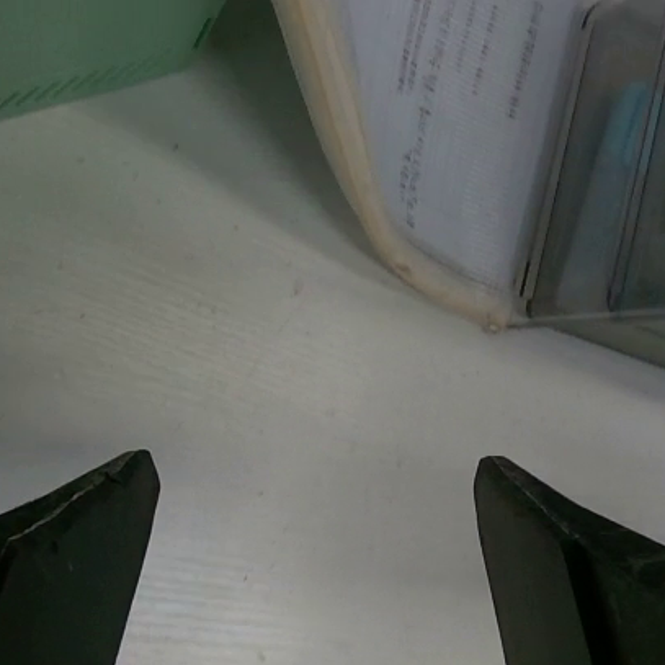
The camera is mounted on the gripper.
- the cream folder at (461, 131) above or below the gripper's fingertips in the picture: above
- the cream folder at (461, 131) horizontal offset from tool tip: right: 61 millimetres
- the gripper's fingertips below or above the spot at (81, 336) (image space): below
